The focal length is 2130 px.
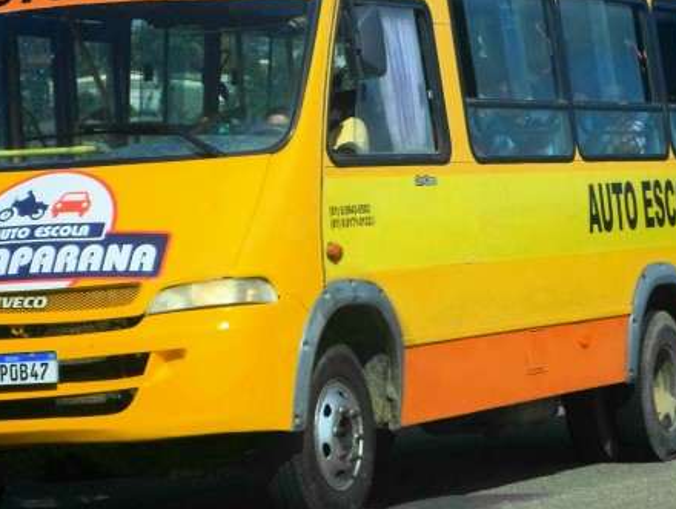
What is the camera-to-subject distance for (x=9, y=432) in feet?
29.5

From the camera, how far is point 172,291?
8889 mm

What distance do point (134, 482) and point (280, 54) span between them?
3.14m

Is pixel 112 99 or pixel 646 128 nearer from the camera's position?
pixel 112 99

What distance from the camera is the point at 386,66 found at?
10250 mm

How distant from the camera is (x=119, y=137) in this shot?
9747 mm

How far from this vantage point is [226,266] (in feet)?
29.3

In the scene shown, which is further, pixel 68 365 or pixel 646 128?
pixel 646 128

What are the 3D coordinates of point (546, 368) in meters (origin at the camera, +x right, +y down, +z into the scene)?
(1.14, 0.62, 11.70)

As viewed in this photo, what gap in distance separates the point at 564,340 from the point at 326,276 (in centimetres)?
272

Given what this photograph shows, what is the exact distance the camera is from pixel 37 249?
9113 millimetres

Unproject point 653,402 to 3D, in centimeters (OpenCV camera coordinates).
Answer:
(191, 89, 1293)

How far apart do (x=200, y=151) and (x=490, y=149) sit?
2.34 meters

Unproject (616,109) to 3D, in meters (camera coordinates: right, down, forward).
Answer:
(1.69, -0.88, 12.95)

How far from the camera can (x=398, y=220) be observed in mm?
10263

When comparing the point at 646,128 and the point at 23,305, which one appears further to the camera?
the point at 646,128

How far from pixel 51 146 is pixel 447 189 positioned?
212 centimetres

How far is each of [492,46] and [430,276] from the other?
1700 mm

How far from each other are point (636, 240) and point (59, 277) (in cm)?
490

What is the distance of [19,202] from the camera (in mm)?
9453

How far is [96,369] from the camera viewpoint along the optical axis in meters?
8.92
